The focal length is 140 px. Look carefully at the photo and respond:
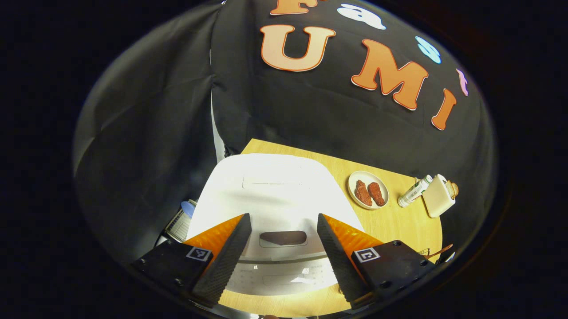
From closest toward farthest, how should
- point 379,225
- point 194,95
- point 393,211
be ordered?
point 379,225
point 393,211
point 194,95

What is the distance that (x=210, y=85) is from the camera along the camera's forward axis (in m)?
0.618

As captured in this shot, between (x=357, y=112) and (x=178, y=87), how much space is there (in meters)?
0.823

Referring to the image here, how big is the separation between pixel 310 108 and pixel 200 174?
83.2 cm

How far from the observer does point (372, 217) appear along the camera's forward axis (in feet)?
1.344

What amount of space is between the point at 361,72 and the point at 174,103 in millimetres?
817

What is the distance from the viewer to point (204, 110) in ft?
2.243

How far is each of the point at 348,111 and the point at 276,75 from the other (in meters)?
0.371

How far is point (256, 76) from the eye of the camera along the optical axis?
57.3 cm

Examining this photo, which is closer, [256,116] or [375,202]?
[375,202]

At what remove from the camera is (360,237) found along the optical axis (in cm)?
9.1

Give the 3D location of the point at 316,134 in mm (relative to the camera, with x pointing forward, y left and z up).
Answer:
(678, -153, 151)

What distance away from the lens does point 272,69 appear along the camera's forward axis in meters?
0.521

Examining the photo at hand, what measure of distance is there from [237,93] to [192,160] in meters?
0.518

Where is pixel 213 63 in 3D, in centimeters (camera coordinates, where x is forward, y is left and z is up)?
(52.4, 39.9, 61.4)

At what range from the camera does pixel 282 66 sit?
0.497 metres

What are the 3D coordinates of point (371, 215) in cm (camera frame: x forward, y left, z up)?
(41.9, -31.8, -22.7)

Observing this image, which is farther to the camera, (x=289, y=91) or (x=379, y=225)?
(x=289, y=91)

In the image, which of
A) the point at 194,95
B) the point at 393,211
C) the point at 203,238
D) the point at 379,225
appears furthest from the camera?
the point at 194,95

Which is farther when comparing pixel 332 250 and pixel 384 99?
pixel 384 99

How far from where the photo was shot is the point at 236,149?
3.300 feet

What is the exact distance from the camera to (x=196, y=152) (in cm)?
74.7

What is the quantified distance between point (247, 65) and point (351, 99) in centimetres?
54.6
